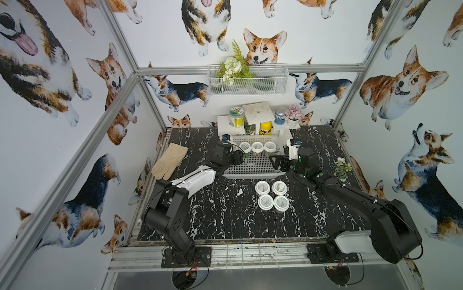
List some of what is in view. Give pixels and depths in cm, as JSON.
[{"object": "small green plant pot", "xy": [249, 129], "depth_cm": 111.9}, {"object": "beige work glove", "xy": [173, 156], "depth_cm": 108.5}, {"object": "yellow sunflower seed can", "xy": [237, 113], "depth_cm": 96.7}, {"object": "artificial green fern flowers", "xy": [236, 67], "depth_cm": 78.2}, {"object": "blue white small jar", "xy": [280, 119], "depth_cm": 100.0}, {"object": "pink flower pot", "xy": [293, 114], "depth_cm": 94.2}]
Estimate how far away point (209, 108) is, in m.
1.139
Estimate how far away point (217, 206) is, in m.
0.894
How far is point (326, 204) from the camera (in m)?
0.898
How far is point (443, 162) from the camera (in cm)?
61.1
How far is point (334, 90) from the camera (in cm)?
107.7
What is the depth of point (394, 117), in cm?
80.3
